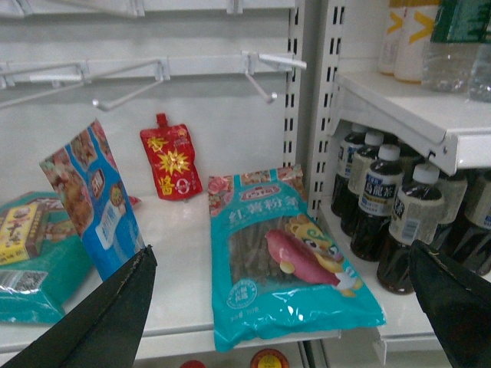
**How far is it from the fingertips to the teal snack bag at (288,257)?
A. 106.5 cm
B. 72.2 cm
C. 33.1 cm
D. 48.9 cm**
C.

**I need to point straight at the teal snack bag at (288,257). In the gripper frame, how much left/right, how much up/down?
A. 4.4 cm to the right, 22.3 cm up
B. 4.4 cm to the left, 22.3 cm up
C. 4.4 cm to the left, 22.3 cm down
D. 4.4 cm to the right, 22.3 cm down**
D.

